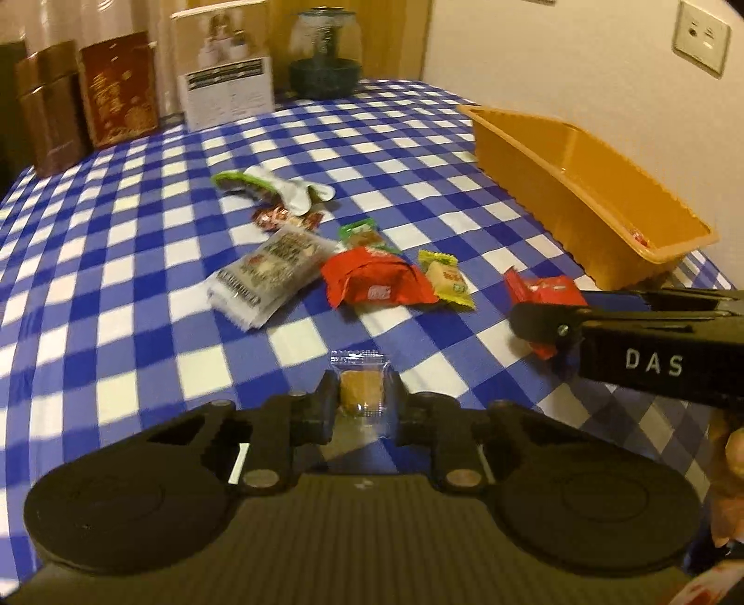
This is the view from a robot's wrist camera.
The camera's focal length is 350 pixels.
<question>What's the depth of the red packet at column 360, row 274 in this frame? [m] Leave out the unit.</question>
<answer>0.191</answer>
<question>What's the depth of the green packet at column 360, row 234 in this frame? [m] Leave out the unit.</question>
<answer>0.236</answer>
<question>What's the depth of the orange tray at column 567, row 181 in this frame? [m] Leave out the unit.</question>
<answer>0.220</answer>
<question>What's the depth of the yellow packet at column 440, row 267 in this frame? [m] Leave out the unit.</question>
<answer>0.213</answer>
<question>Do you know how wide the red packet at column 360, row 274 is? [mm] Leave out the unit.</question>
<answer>31</answer>
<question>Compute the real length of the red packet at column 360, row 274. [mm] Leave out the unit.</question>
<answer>60</answer>
